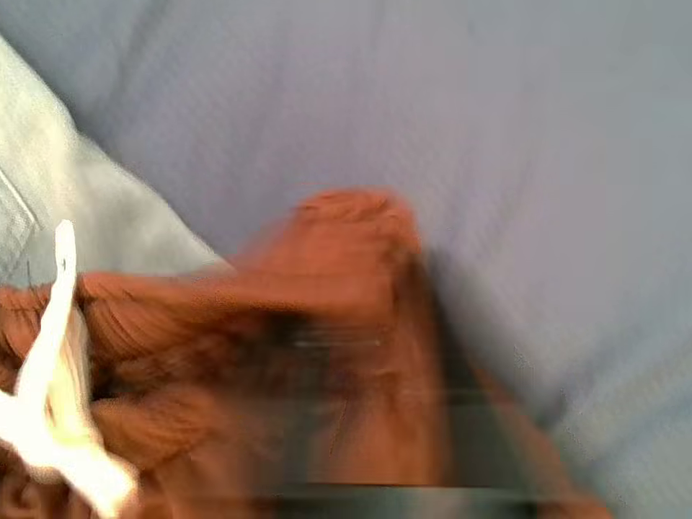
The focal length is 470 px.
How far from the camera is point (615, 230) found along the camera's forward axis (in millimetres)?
240

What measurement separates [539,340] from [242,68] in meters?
0.211

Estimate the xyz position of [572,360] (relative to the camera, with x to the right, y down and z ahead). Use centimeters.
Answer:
(11.2, 5.0, 23.2)

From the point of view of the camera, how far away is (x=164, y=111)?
0.813 ft

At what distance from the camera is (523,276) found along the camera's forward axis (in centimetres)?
23.8

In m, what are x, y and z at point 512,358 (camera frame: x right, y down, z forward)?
(0.083, 0.049, 0.234)

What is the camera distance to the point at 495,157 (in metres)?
0.246

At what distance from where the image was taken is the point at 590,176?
9.62 inches

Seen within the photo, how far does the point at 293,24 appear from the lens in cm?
25.5

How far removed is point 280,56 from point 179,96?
59mm

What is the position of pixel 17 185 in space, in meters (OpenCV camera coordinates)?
(-0.167, -0.038, 0.230)

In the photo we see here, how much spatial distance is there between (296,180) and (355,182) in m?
0.031

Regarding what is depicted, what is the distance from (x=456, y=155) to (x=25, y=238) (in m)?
0.224

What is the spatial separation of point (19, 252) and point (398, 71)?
216mm

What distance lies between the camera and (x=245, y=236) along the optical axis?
24.0cm

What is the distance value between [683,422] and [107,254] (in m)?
0.293

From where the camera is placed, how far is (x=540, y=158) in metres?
0.246

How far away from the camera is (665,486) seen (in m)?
0.220
